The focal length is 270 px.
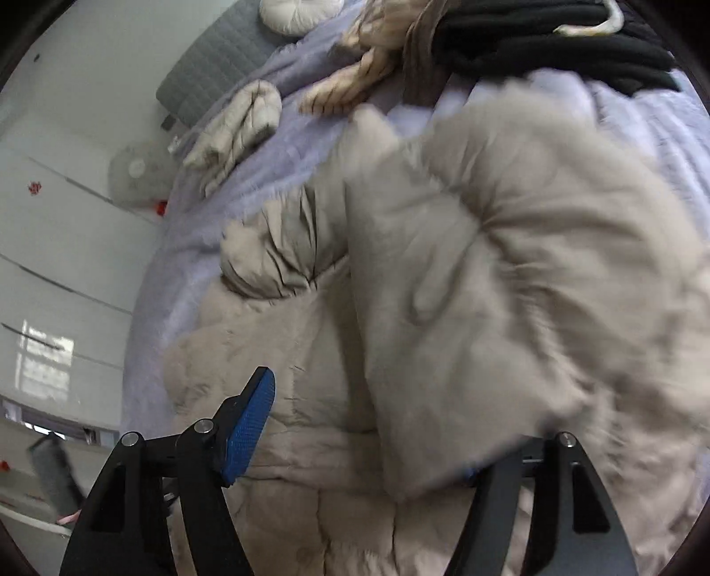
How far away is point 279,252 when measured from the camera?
0.196m

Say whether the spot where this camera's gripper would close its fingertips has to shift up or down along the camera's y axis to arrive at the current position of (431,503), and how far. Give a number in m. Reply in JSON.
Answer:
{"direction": "down", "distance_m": 0.061}

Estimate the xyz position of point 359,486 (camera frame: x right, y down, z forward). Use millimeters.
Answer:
(6, 104, 128)

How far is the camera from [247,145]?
51.7 cm

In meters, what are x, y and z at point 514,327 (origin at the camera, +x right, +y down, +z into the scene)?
(0.049, 0.007, 0.070)

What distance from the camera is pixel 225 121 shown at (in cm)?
47.9

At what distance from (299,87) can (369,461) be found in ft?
2.466

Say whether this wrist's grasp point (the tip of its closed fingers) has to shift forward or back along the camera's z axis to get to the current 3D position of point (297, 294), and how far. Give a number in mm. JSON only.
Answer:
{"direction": "forward", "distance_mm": 67}

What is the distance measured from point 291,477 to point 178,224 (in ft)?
2.816

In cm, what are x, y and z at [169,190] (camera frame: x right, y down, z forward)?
(-131.8, -82.5, 156.6)

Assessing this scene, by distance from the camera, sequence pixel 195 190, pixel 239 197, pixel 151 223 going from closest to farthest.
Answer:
1. pixel 239 197
2. pixel 195 190
3. pixel 151 223

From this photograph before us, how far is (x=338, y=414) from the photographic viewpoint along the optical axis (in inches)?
5.89

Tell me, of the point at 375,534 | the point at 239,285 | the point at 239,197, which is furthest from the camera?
the point at 239,197

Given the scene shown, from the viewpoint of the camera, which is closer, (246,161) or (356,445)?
(356,445)

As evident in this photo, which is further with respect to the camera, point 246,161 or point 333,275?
point 246,161

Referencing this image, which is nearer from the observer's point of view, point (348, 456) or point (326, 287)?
point (348, 456)

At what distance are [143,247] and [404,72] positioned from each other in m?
2.040

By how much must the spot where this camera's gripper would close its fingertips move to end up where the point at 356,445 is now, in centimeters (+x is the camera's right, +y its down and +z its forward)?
(0.4, 4.5, 1.1)

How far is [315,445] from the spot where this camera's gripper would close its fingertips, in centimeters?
6.3

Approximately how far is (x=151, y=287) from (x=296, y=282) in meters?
0.761

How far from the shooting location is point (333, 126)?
332 millimetres

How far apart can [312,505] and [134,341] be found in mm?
816

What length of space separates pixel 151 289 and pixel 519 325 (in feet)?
2.932

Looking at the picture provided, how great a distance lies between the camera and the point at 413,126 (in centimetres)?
22.6

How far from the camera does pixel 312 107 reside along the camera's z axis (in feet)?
1.038

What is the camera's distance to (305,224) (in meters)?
0.175

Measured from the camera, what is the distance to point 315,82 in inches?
19.44
